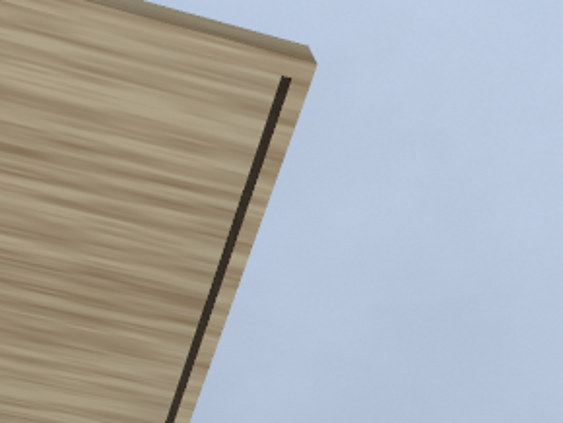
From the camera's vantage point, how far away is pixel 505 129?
18.6cm

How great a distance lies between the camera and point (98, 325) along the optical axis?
193 mm

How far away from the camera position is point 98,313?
0.19 metres

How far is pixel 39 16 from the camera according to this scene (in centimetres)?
16.0

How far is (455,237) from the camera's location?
0.20 meters

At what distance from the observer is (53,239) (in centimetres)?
18.2

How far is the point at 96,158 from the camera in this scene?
0.17 m
